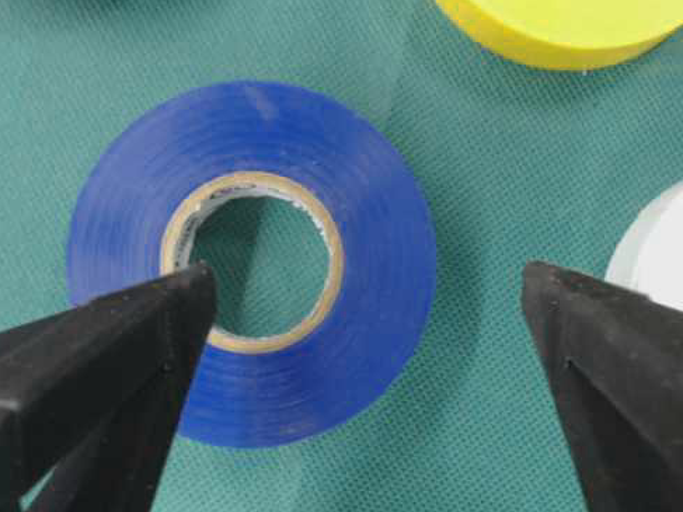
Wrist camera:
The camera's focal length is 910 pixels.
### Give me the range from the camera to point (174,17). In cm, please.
20.7

